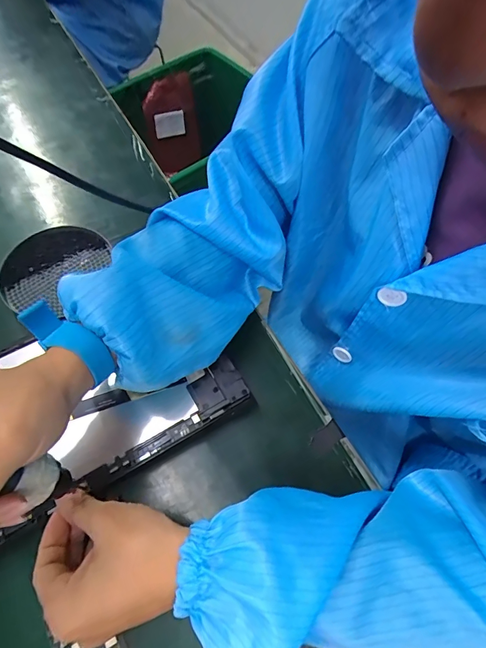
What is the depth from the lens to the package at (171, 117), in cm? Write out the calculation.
Edge pixels: (163, 77), (178, 172)
Actual span parallel to the image plane ≈ 20.4 cm
Span in the image = √((178 − 163)² + (172 − 77)²) = 96 px
Focal length ≈ 380 px
Depth = focal length × actual span / span in the image = 380 × 20.4 / 96 = 80.7 cm
